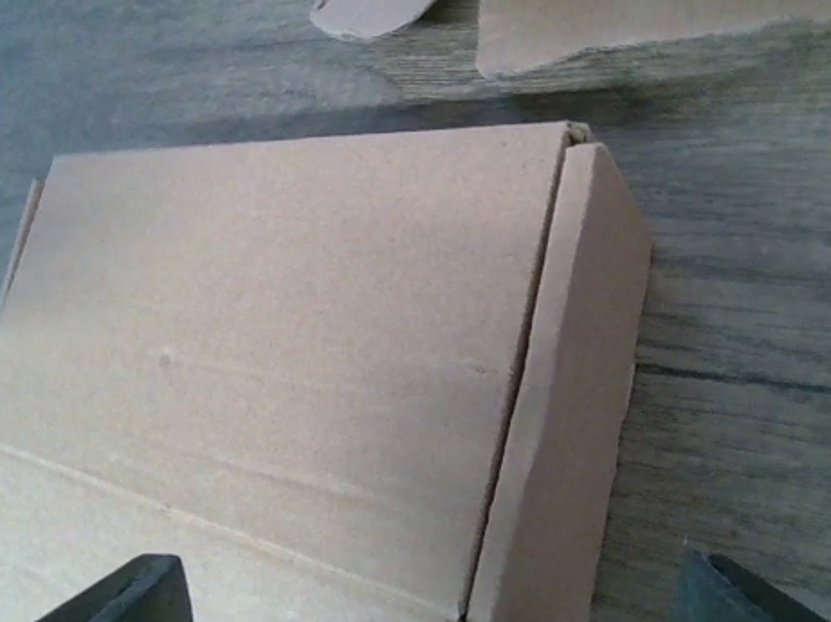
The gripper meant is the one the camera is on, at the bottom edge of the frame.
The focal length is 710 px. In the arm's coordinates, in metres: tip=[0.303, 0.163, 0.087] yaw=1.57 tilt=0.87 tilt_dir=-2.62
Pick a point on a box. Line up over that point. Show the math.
Box: pixel (318, 368)
Going straight down, the gripper lands at: (512, 588)
Gap right in the image ≈ -0.039 m
Gap up in the image ≈ 0.041 m
Image right, in the arm's axes = (cos(yaw), sin(yaw)) = (cos(1.57), sin(1.57)) = (0.001, 1.000)
Image up, in the arm's axes = (-sin(yaw), cos(yaw)) = (-1.000, 0.001)
Move = gap right × image right + gap up × image up = -0.039 × (0.001, 1.000) + 0.041 × (-1.000, 0.001) = (-0.041, -0.039) m
New position = tip + move = (0.303, 0.163) + (-0.041, -0.039) = (0.262, 0.124) m
Distance to move = √((-0.041)² + (-0.039)²) = 0.057 m
Lined up before moving (within 0.02 m)? 0.057 ≥ 0.02, so no
